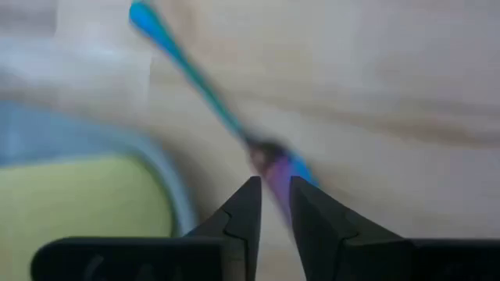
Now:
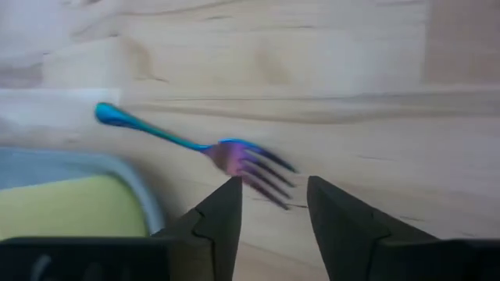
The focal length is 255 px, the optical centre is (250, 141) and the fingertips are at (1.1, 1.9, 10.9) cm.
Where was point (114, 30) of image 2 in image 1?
out of view
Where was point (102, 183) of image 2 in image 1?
[126, 164]
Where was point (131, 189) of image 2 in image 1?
[157, 175]
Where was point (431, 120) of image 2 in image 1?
out of view
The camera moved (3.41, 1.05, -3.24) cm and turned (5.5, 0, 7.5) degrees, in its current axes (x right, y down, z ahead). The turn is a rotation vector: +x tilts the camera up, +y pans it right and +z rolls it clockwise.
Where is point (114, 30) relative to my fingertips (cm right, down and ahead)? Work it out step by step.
Same point in image 1: out of view, so can't triangulate
Estimated depth ≈ 22.4 cm
Right of the camera ≈ -12.1 cm
Down from the camera ≈ -9.9 cm
From the fingertips = (right, down, depth) - fingertips = (-12.1, -9.9, 22.4) - (1.1, 1.9, 10.9) = (-13.2, -11.8, 11.5) cm
If I closed now, would that point be between the fingertips? no
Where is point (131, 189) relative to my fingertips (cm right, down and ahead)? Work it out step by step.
Same point in image 1: (157, 175)
Lens distortion: small
With the camera's turn undone = (157, 175) rotated by (-5.5, 0, -7.5) degrees = (162, 212)
Shift in x = 162 - 131 = 31 px
Pixels from centre = 162 - 250 = -88 px
Depth = (focal length * move right - pixels from centre * move ahead) / shift = (255 * 3.41 - (-88) * (-3.24)) / 31 = (869.55 - 285.12) / 31 = 584.43 / 31 = 18.9 cm
Right of the camera = (x - centre x) * depth / focal length = (131 - 250) * 18.9 / 255 = -8.8 cm
Down from the camera = (y - centre y) * depth / focal length = (189 - 141) * 18.9 / 255 = 3.6 cm
From the fingertips = (right, down, depth) - fingertips = (-8.8, 3.6, 18.9) - (1.1, 1.9, 10.9) = (-9.9, 1.7, 8.0) cm
If I closed now, would that point be between the fingertips? no
